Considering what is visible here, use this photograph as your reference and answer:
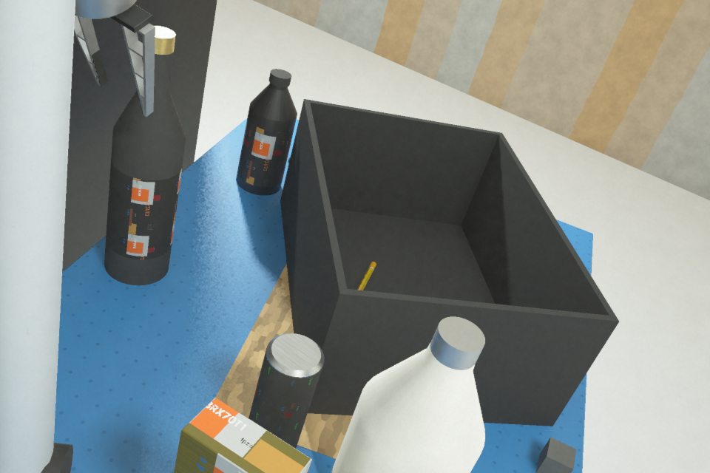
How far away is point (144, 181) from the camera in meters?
0.758

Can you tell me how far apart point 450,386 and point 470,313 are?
0.269 m

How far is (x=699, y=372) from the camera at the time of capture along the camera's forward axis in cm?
217.6

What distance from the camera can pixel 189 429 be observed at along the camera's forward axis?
485 millimetres

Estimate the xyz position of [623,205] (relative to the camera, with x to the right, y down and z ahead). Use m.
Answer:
(1.127, -0.132, 2.979)

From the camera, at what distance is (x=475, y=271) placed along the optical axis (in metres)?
1.039

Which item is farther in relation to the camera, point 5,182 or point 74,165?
point 74,165

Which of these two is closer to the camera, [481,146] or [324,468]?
[324,468]

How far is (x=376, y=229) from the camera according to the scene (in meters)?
1.061

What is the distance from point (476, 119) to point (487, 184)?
2340 mm

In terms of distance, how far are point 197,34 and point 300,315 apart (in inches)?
24.75

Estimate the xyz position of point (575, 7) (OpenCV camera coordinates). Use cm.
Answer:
(98.0, -101.9, 314.5)

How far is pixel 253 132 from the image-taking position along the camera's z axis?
100.9cm

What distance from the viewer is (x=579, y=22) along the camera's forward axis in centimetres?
316.6

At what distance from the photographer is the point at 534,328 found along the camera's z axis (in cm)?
72.1

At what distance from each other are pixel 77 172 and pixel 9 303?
64.7cm

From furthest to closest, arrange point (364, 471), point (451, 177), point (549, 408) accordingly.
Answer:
point (451, 177)
point (549, 408)
point (364, 471)
